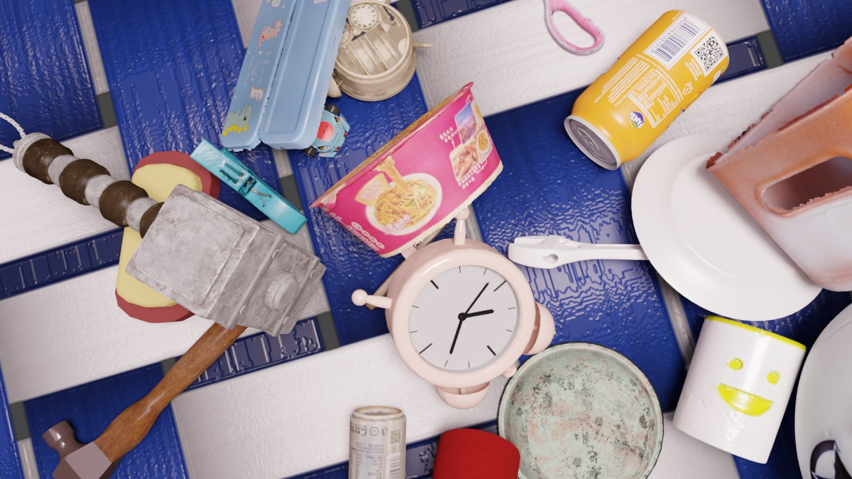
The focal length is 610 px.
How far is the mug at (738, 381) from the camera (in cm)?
54.2
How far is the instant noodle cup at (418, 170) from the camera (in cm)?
54.3
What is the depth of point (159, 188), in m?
0.589
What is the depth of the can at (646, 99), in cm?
57.0
